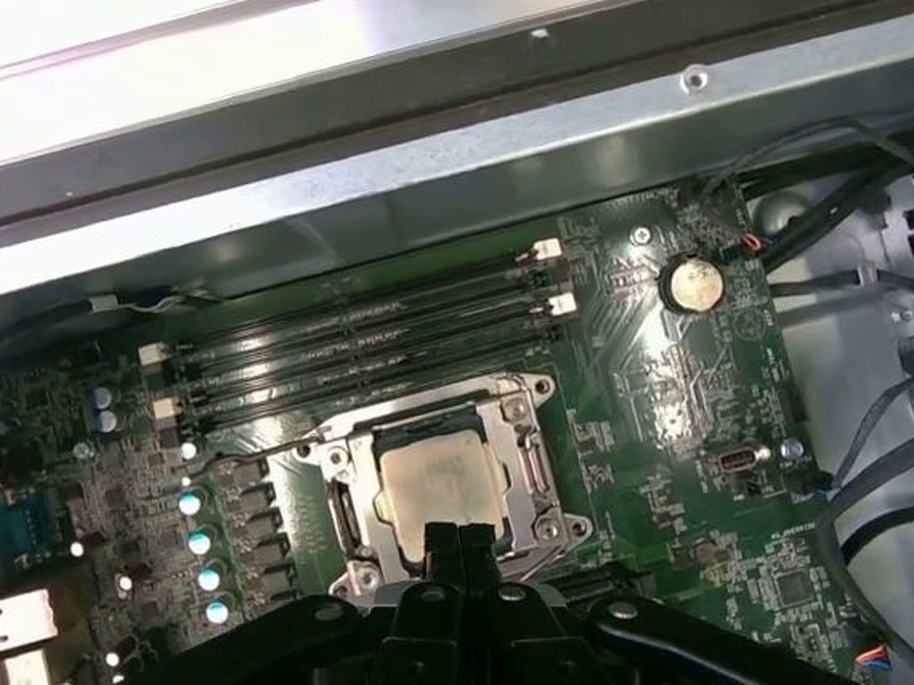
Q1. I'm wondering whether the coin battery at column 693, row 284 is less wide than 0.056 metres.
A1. Yes

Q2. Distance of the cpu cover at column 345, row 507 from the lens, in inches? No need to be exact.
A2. I'd say 9 inches.

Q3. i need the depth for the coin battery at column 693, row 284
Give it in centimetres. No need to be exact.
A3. I'd estimate 24 centimetres.

